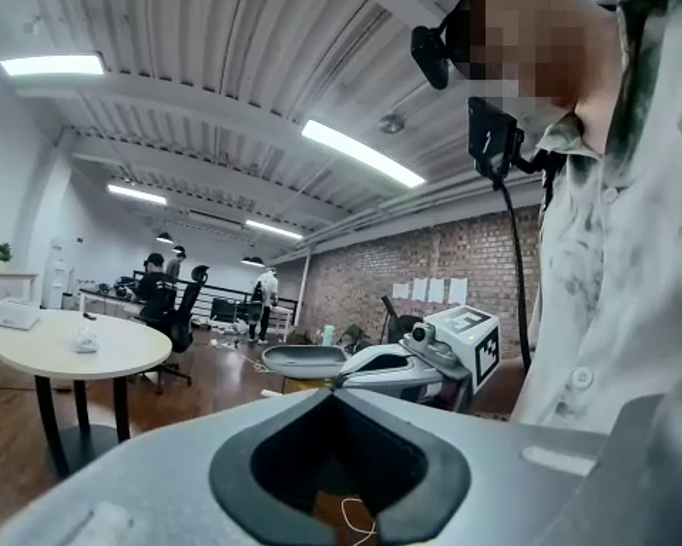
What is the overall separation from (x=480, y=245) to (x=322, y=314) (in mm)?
3537

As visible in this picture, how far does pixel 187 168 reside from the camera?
2.761m

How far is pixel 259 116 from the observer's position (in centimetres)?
187.5

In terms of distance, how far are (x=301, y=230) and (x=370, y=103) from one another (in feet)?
12.741

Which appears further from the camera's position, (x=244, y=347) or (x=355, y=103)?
(x=244, y=347)

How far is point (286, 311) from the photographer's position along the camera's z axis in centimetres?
455.7

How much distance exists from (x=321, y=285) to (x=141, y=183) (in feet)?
16.164

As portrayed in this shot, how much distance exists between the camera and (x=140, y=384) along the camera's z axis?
139.1 cm

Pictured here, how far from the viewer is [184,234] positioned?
4.581 meters

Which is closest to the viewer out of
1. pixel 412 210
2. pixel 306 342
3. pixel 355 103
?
pixel 355 103

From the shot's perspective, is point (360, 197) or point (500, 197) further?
point (360, 197)

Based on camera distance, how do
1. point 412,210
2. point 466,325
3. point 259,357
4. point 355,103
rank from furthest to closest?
point 259,357 > point 412,210 > point 355,103 > point 466,325

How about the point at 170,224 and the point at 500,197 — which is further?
the point at 170,224

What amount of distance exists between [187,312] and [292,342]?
3252mm

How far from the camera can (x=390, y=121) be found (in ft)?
4.382

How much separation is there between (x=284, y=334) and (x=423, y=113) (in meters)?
4.791

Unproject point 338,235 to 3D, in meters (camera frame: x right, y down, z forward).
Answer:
(-0.061, -0.845, 4.865)

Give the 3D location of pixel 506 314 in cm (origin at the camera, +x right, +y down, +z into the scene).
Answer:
(157.4, 37.0, 176.4)

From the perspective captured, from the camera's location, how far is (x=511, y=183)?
5.692ft

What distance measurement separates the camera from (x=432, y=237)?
2.736 metres

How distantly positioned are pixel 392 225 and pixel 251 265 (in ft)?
12.520

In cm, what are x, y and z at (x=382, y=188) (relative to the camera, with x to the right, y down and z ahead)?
(53.9, -109.0, 269.8)

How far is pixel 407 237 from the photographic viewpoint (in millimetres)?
3119
